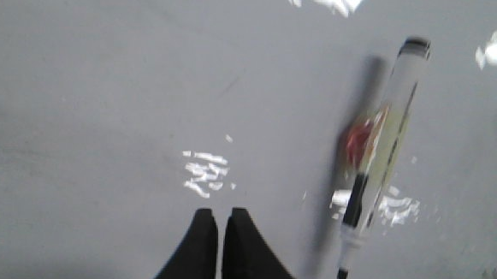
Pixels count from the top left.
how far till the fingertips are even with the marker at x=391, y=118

0.124 m along the approach axis.

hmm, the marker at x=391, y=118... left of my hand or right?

My answer: right.

